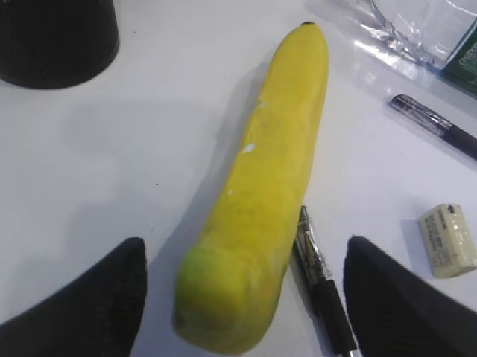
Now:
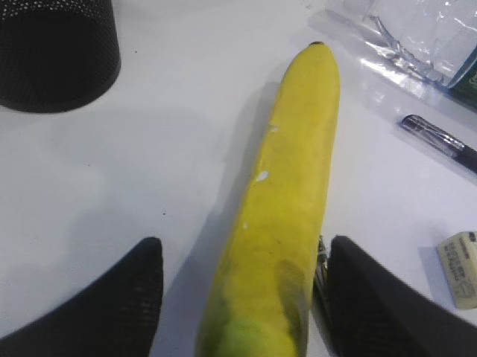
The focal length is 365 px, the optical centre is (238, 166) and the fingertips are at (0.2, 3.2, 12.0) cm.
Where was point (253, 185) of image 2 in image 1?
[240, 156]
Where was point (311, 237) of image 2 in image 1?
[292, 203]
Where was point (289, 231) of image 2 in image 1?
[271, 197]
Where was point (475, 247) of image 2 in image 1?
[452, 218]
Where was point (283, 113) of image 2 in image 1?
[272, 89]
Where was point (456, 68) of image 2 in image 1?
[449, 50]
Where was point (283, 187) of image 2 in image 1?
[268, 158]
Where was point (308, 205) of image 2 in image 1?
[291, 174]
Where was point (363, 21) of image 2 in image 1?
[357, 3]
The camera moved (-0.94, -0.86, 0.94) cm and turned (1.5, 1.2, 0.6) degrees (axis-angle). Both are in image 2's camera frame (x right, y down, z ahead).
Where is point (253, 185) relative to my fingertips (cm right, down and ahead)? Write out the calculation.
Same point in image 1: (240, 156)
Lens distortion: small
Without the rotation = (240, 156) rotated by (-1.5, -1.2, -0.6) degrees = (232, 166)
Shift in x = 232 - 253 = -21 px
Pixels from centre = 232 - 238 = -6 px
Depth = (focal length · move right - pixels from centre · move ahead) / shift = (365 · (-0.94) - (-6) · 0.94) / (-21) = (-343.1 - (-5.64)) / (-21) = -337.46 / (-21) = 16.1 cm
Right of the camera = (x - centre x) · depth / focal length = (253 - 238) · 16.1 / 365 = 0.7 cm
Down from the camera = (y - centre y) · depth / focal length = (185 - 166) · 16.1 / 365 = 0.8 cm
Offset = (right, down, depth) - fingertips = (0.7, 0.8, 16.1) - (0.2, 3.2, 12.0) = (0.5, -2.4, 4.1) cm
Between the fingers? no
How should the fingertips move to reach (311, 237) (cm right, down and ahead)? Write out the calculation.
Same point in image 1: (292, 203)
Lens distortion: small
Without the rotation = (292, 203) rotated by (-1.5, -1.2, -0.6) degrees = (285, 212)
Shift in x = 285 - 311 = -26 px
Pixels from centre = 285 - 238 = 47 px
Depth = (focal length · move right - pixels from centre · move ahead) / shift = (365 · (-0.94) - 47 · 0.94) / (-26) = (-343.1 - 44.18) / (-26) = -387.28 / (-26) = 14.9 cm
Right of the camera = (x - centre x) · depth / focal length = (311 - 238) · 14.9 / 365 = 3.0 cm
Down from the camera = (y - centre y) · depth / focal length = (237 - 166) · 14.9 / 365 = 2.9 cm
Offset = (right, down, depth) - fingertips = (3.0, 2.9, 14.9) - (0.2, 3.2, 12.0) = (2.8, -0.3, 2.9) cm
Between the fingers? no
